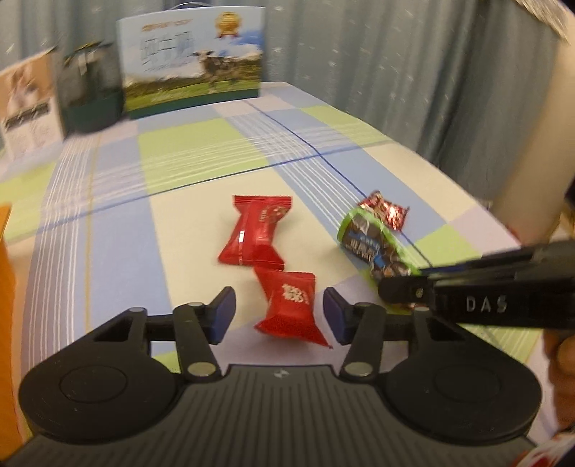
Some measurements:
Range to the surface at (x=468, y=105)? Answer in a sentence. The range from the camera to the surface at (x=468, y=105) is 0.925 m.
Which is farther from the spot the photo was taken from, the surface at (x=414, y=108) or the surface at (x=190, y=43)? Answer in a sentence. Checking the surface at (x=414, y=108) against the surface at (x=190, y=43), the farther from the camera turns out to be the surface at (x=414, y=108).
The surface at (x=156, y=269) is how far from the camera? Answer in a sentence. In this image, the depth of the surface at (x=156, y=269) is roughly 0.198 m.
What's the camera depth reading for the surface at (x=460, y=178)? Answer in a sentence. From where the picture was taken, the surface at (x=460, y=178) is about 1.057 m away.
